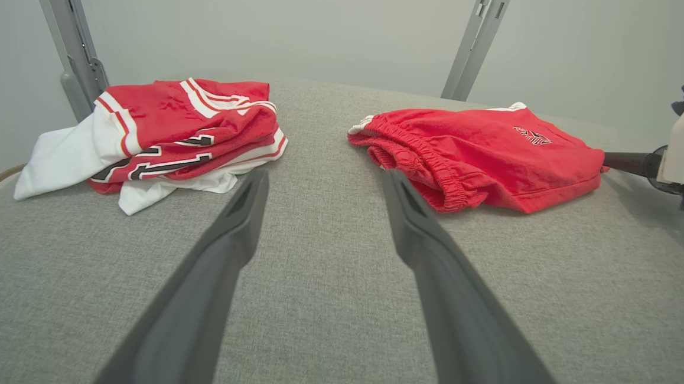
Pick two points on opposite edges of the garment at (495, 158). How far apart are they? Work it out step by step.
Physical span ≈ 22.6 cm
Opposite edges: (371, 158), (603, 158)
Span in pixels = 603 - 371 = 232 px
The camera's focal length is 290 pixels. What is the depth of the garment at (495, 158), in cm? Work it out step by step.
Distance from the camera = focal length * physical span / span in pixels = 290 * 22.6 / 232 = 28.2 cm
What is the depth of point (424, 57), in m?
0.744
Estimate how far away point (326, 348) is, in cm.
17.1
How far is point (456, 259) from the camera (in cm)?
6.9
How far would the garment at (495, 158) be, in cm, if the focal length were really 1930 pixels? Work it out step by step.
Distance from the camera = focal length * physical span / span in pixels = 1930 * 22.6 / 232 = 188.0 cm
